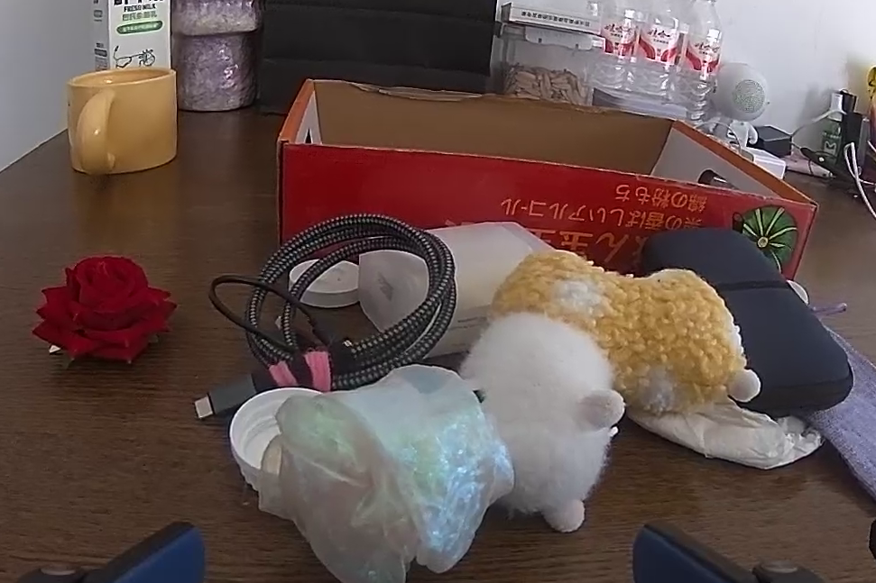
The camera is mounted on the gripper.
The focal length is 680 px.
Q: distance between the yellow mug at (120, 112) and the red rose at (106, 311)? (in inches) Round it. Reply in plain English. Straight-line distance, the yellow mug at (120, 112) to the red rose at (106, 311): 12 inches.
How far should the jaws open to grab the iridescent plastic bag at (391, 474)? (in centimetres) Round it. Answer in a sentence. The width across the iridescent plastic bag at (391, 474) works out to 6 centimetres.
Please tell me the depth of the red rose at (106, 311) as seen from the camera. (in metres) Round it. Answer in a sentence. The range from the camera to the red rose at (106, 311) is 0.26 metres.
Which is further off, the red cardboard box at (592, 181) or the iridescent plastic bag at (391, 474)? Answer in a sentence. In this photo, of the red cardboard box at (592, 181) and the iridescent plastic bag at (391, 474), the more distant one is the red cardboard box.
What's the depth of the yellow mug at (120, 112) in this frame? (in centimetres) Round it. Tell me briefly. The yellow mug at (120, 112) sits 47 centimetres from the camera.
